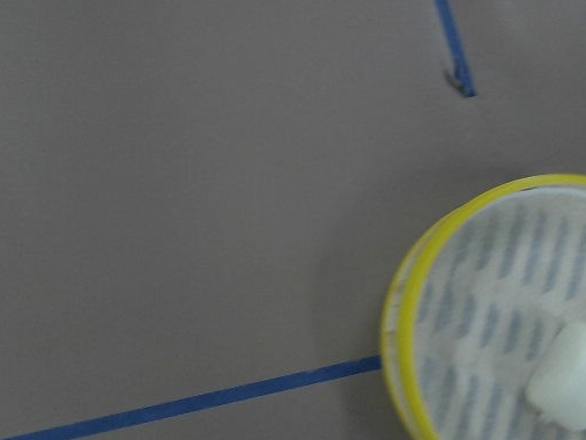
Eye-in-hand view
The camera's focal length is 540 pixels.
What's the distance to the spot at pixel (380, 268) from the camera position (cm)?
The spot at pixel (380, 268) has a depth from the camera of 38.2 centimeters.
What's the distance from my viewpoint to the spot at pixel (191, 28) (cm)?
The estimated depth of the spot at pixel (191, 28) from the camera is 41.1 centimeters.
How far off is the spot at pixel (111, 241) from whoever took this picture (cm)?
Relative to the camera, the spot at pixel (111, 241) sits at a depth of 38.5 centimeters.
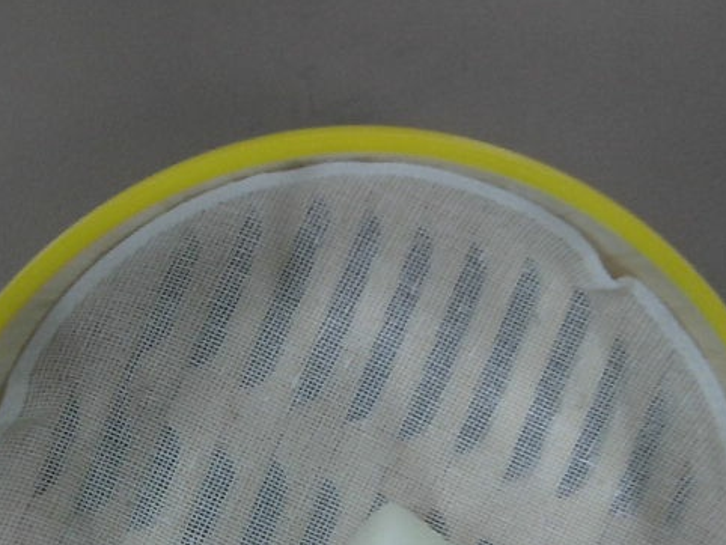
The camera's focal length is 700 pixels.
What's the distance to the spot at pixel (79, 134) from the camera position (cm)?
The spot at pixel (79, 134) has a depth from the camera of 22.1 centimeters.
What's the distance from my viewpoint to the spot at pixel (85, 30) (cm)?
The estimated depth of the spot at pixel (85, 30) from the camera is 22.1 centimeters.
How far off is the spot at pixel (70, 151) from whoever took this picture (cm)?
Relative to the camera, the spot at pixel (70, 151) sits at a depth of 22.1 centimeters.
